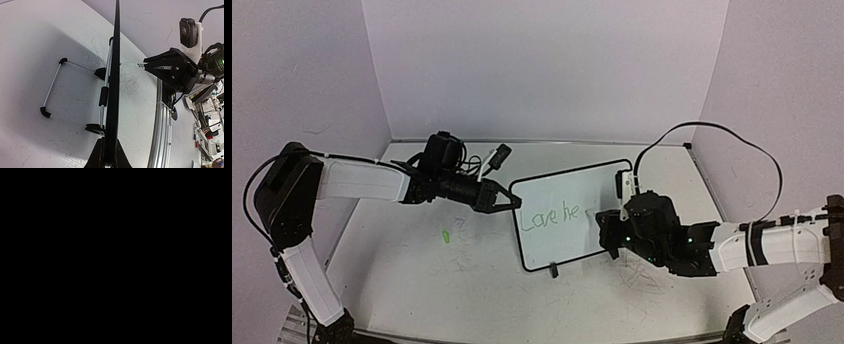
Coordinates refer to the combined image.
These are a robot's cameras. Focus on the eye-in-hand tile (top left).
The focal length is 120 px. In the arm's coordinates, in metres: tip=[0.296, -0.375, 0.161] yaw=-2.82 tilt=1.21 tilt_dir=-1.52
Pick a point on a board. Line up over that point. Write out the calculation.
Board: at (115, 80)
Where the gripper would land: (62, 149)
Error right in the picture ≈ -0.026 m (as if seen from straight overhead; perspective puts the point's pixel right of the landing spot)
Error up in the picture ≈ 0.028 m
Picture right, in the arm's axes = (cos(yaw), sin(yaw)) = (cos(-2.82), sin(-2.82)) = (-0.949, -0.316)
Picture up, in the arm's axes = (-sin(yaw), cos(yaw)) = (0.316, -0.949)
Move = error right · picture right + error up · picture up = -0.026 · (-0.949, -0.316) + 0.028 · (0.316, -0.949) = (0.034, -0.018) m
New position = tip + move = (0.296, -0.375) + (0.034, -0.018) = (0.330, -0.393) m
Length of the move = √(0.034² + (-0.018)²) = 0.038 m
Lined up before the move (within 0.02 m)? 0.038 ≥ 0.02, so no
